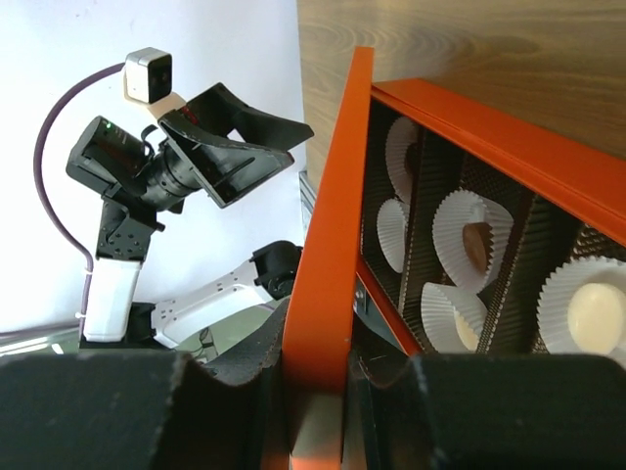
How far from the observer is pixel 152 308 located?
22.38 inches

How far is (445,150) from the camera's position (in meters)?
0.276

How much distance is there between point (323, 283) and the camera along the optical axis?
107mm

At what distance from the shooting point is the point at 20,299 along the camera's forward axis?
718mm

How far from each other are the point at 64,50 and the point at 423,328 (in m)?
0.687

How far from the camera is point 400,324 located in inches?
13.65

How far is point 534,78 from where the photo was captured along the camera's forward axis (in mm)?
228

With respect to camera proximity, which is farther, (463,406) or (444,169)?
(444,169)

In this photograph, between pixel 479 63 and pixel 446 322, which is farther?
pixel 446 322

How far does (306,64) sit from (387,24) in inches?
12.96

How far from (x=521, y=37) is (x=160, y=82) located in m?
0.302

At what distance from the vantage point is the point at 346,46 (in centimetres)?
50.4

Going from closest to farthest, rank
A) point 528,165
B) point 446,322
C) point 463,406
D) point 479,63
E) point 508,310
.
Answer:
point 463,406 → point 528,165 → point 508,310 → point 479,63 → point 446,322

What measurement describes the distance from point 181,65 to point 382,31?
42.4cm

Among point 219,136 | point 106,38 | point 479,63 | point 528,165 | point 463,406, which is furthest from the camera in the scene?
point 106,38

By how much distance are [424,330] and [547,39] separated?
22.9 cm

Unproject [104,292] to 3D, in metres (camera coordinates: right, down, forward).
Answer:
(-0.285, 0.073, 0.508)

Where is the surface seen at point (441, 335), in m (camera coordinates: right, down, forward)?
(0.104, 0.082, 0.320)

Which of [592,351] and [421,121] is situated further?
[421,121]

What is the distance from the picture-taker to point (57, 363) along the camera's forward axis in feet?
0.120

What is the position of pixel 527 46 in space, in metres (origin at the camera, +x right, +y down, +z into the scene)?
(0.127, -0.115, 0.228)

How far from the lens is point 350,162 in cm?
15.1

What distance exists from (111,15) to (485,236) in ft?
2.196
